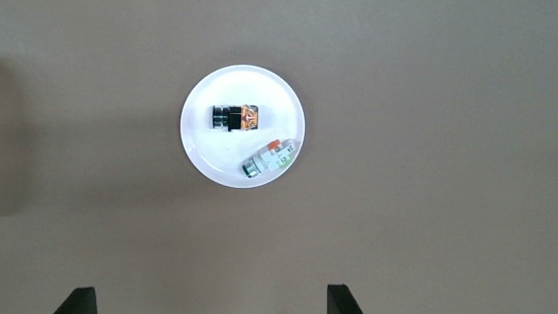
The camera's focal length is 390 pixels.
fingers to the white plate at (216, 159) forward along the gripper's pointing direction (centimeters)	44.4
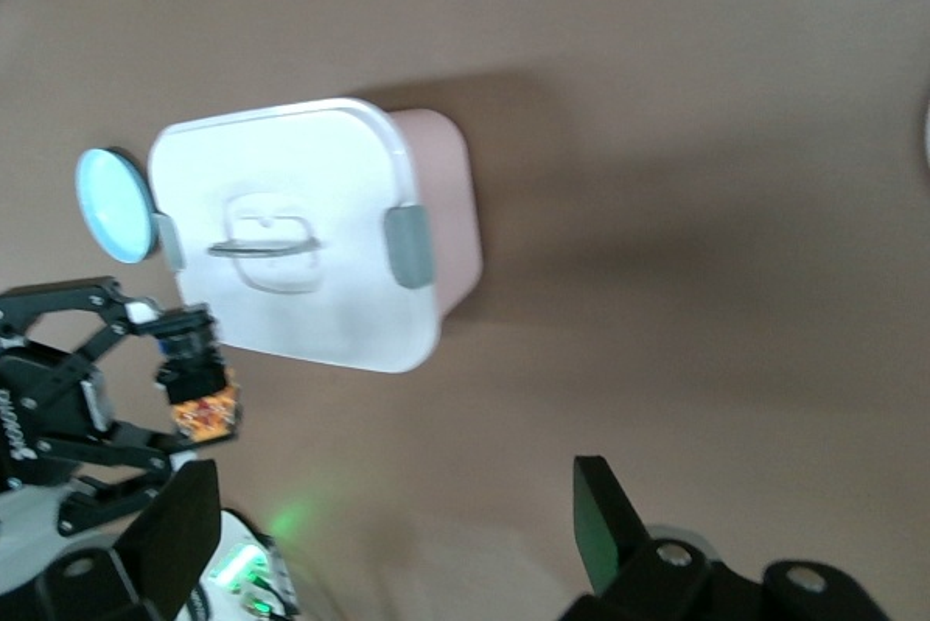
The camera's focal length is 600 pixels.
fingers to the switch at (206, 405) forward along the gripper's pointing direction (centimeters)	17.0
